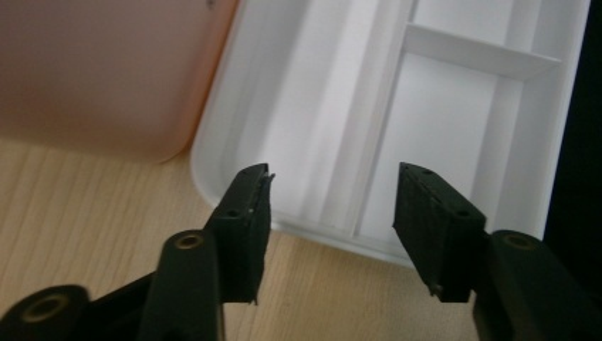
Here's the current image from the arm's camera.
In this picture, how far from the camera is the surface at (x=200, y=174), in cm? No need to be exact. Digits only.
14
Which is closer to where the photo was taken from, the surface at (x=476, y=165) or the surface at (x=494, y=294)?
surface at (x=494, y=294)
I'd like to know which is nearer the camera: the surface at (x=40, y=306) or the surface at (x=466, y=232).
surface at (x=40, y=306)
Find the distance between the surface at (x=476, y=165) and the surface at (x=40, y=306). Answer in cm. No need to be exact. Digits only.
18
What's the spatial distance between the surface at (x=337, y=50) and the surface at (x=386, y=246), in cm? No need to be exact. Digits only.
11
